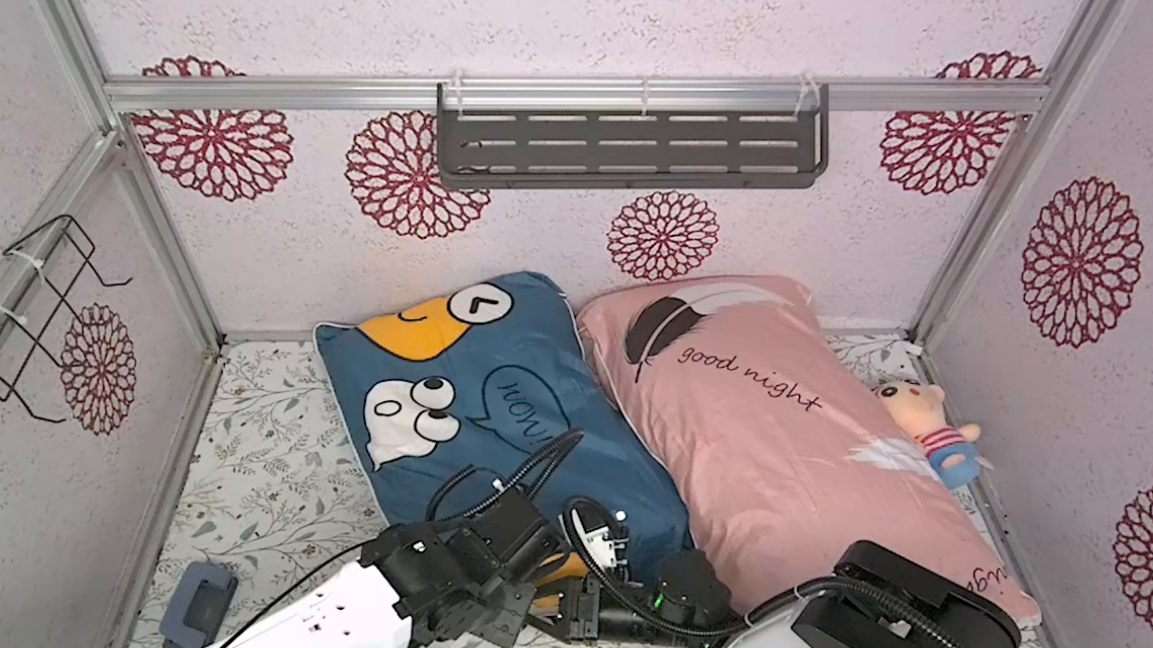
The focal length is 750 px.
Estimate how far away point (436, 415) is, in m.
1.037
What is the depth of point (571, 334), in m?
1.187
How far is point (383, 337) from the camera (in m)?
1.120
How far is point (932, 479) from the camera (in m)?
0.916
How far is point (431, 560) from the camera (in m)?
0.542
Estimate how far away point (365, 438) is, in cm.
103.5
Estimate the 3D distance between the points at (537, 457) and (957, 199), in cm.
84.9
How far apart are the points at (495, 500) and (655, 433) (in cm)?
43.0
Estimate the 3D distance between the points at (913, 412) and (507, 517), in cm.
69.7
